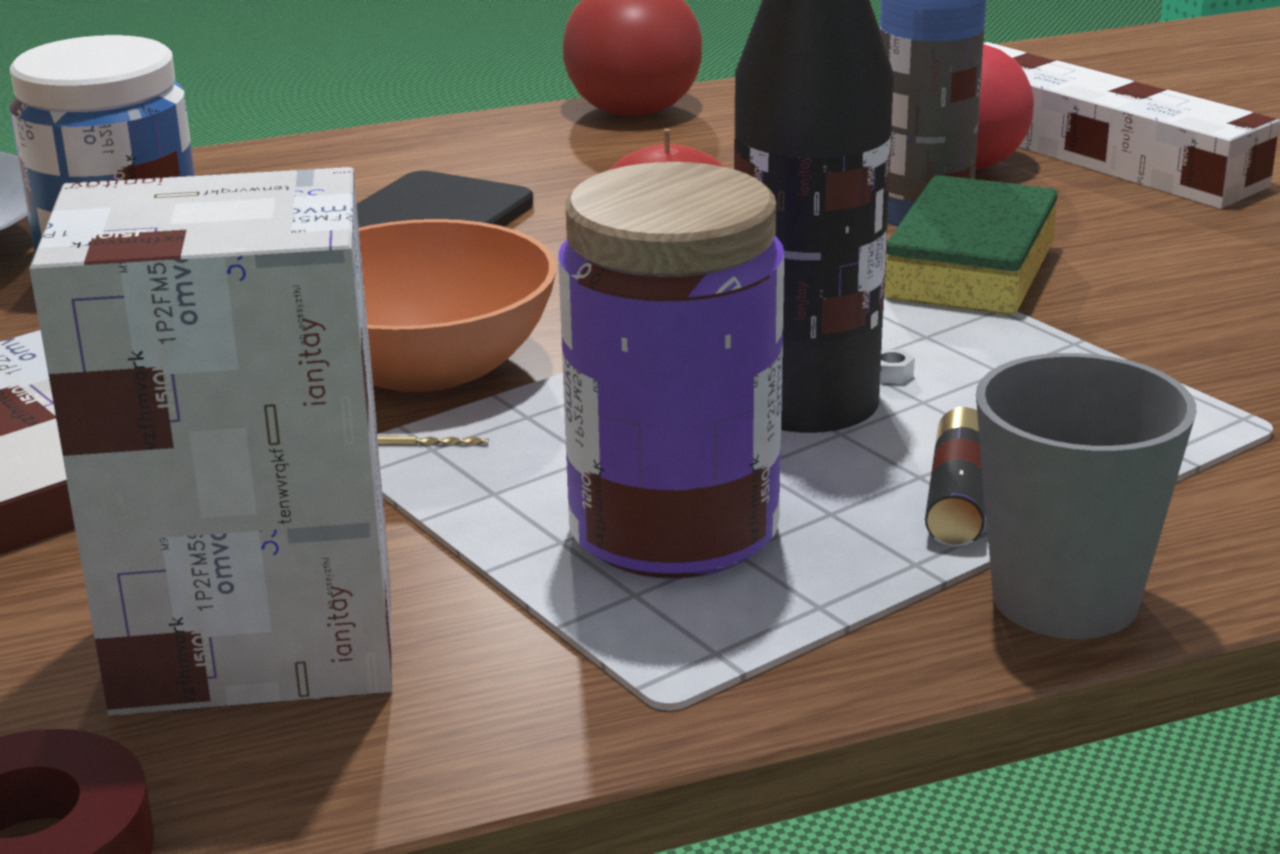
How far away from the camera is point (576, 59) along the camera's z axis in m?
1.10

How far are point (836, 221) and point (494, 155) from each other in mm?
384

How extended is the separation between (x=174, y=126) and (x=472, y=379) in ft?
0.66

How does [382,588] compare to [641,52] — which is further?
[641,52]

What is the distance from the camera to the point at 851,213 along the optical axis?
73.5cm

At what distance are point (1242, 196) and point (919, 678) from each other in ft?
1.54

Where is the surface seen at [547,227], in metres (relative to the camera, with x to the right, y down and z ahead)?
(-0.047, -0.100, 0.982)

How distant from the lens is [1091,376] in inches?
26.16

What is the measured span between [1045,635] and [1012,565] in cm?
2.7

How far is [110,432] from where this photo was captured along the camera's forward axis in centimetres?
57.3

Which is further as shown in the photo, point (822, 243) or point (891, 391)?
point (891, 391)

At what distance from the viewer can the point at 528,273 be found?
0.85 meters

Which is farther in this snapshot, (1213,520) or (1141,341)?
(1141,341)

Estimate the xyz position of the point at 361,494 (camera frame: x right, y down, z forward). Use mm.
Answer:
(-85, 21, 593)

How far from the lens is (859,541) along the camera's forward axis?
701 mm

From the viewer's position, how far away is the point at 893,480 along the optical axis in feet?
2.43

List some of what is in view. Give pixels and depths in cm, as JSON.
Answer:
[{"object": "battery", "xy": [956, 481], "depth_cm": 69.6}, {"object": "box", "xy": [1147, 133], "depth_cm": 100.6}]

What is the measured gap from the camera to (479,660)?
644 mm
